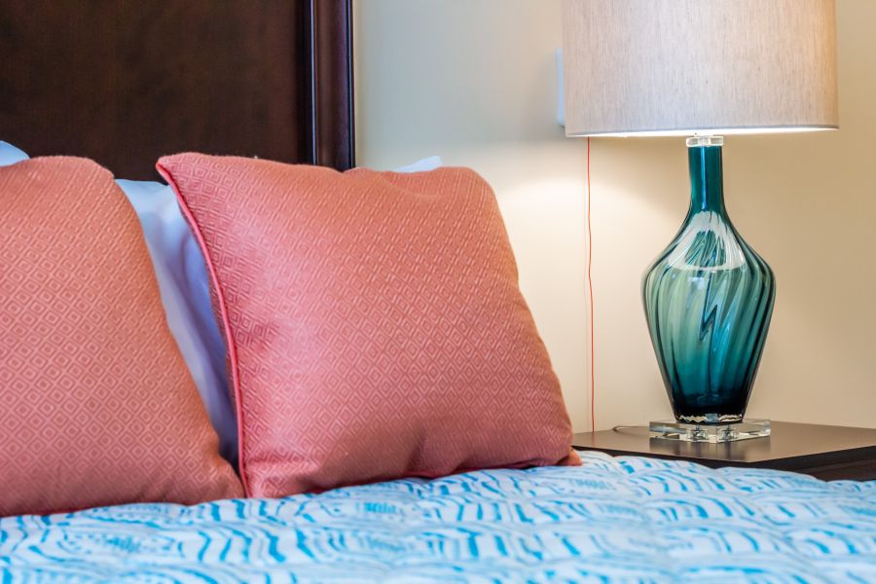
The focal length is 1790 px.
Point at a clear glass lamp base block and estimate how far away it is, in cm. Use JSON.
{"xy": [710, 430], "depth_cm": 253.1}
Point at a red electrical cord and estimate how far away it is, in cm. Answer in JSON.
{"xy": [590, 299], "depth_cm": 280.2}
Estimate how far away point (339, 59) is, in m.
2.540
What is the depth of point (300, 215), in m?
2.006
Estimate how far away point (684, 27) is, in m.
2.431
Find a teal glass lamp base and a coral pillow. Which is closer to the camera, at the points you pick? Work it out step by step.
Teal glass lamp base: pixel (709, 304), depth ≈ 252.9 cm
Coral pillow: pixel (369, 323), depth ≈ 197.1 cm
Compare the depths: 197.1 < 252.9
Closer to the camera: coral pillow
